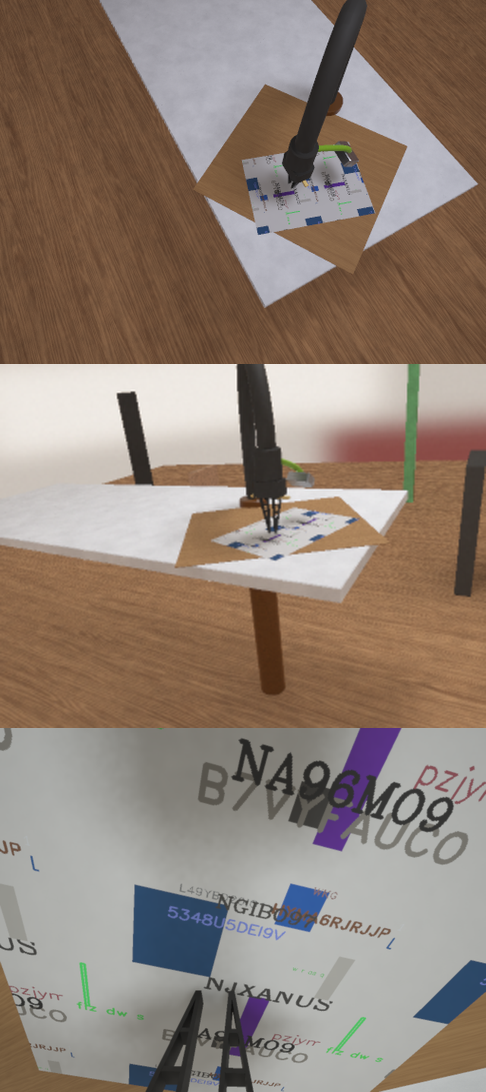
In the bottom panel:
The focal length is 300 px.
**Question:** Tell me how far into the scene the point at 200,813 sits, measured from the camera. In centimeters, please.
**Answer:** around 8.8cm

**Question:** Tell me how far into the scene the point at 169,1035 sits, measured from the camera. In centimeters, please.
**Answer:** around 16.1cm

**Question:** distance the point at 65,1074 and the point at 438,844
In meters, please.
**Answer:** around 0.241m

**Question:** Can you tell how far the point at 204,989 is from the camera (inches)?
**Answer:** around 5.4in

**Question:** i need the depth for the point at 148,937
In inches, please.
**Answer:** around 4.7in

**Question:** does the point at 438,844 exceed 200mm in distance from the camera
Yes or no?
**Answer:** no

